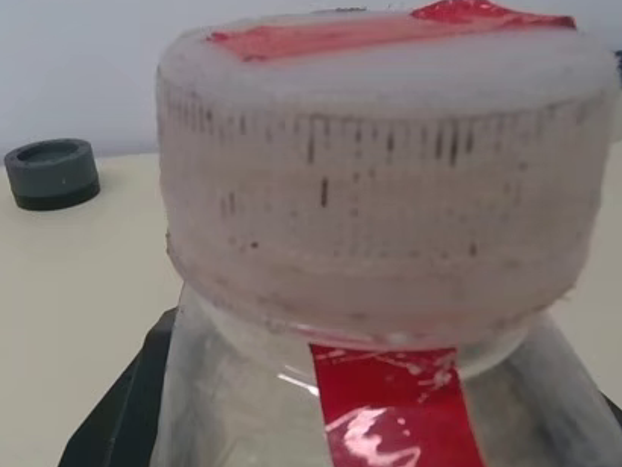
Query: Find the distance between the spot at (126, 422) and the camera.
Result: That's 2.6 in.
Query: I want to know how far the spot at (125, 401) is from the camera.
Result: It's about 2.7 in away.
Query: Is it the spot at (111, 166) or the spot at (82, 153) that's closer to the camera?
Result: Looks like the spot at (82, 153).
